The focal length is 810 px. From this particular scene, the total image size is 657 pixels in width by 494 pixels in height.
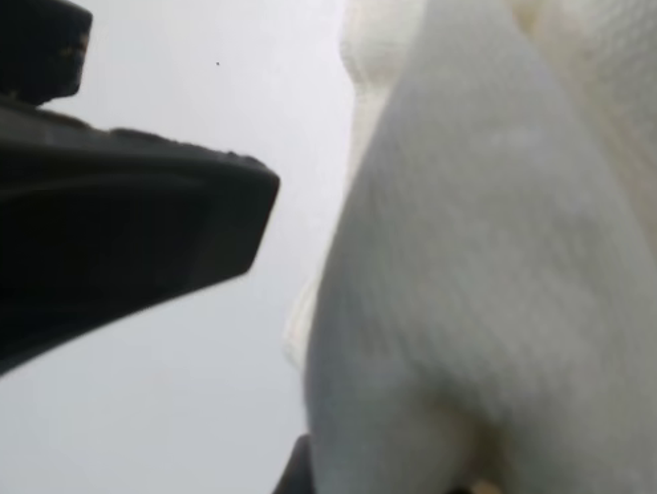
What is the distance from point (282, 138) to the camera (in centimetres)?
23.6

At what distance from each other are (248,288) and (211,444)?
0.198 feet

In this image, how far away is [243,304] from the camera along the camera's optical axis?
256mm

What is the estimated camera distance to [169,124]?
28.0 cm

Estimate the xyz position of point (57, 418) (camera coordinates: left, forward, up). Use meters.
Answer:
(0.122, 0.369, -0.077)

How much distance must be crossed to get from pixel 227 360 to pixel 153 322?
4.8cm

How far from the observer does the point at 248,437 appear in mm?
259

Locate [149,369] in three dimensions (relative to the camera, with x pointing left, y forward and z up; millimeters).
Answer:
(67, 304, -46)

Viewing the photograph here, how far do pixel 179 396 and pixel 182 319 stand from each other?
2.8 centimetres

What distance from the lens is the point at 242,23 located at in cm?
24.6

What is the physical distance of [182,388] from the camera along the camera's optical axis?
0.941 ft

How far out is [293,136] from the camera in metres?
0.23

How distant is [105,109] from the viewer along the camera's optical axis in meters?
0.31

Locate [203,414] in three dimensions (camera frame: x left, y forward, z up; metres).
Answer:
(0.043, 0.278, -0.057)

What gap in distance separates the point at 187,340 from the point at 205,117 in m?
0.08

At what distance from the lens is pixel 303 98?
228mm
